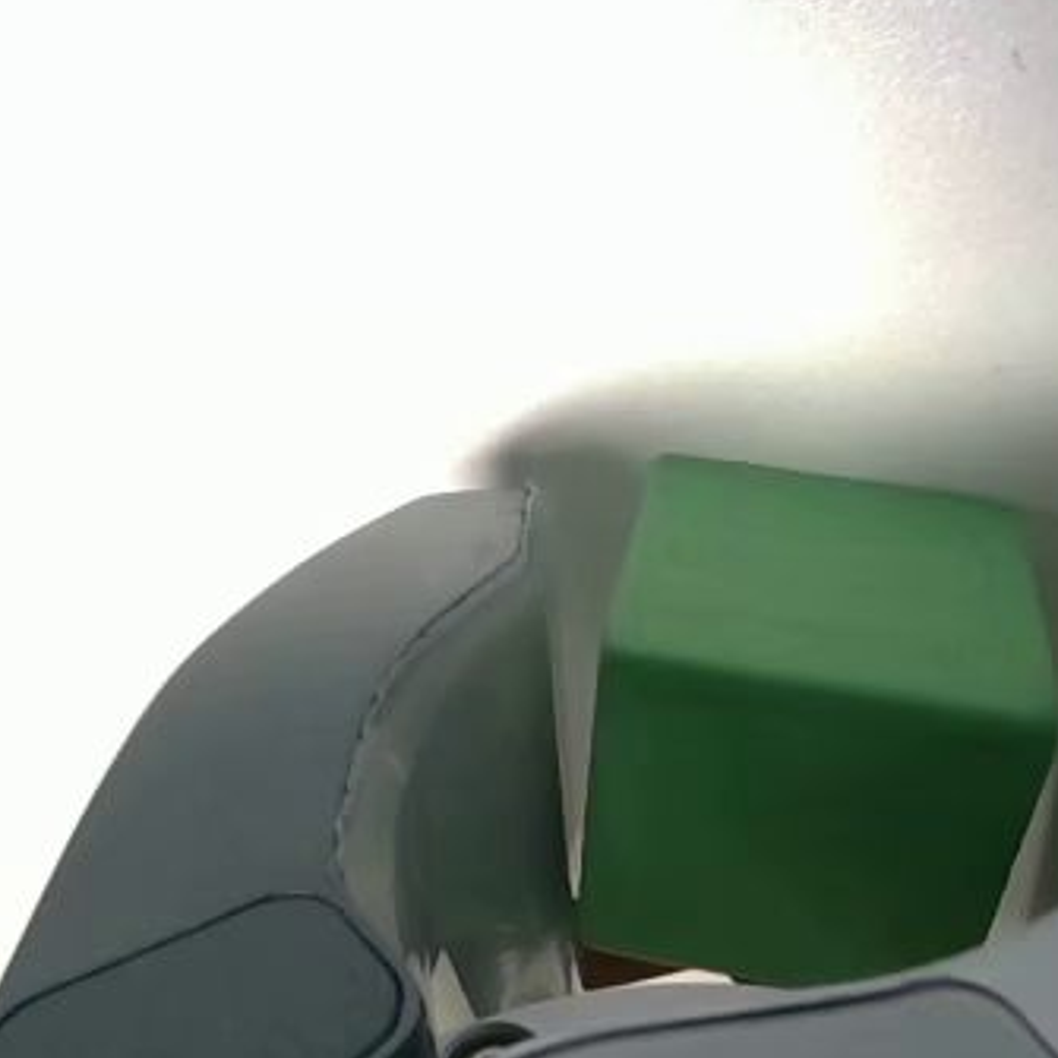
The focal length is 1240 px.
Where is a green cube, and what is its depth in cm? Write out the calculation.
Position in the image: (816, 718)
Edge pixels: (599, 701), (1048, 767)
Span in the image = √((1048 − 599)² + (767 − 701)²) = 454 px
Physical span ≈ 3.8 cm
Depth = focal length × physical span ÷ span in the image = 1240 × 3.8 ÷ 454 = 10.4 cm
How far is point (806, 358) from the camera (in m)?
0.13
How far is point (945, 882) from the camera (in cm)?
10.8
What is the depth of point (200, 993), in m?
0.07
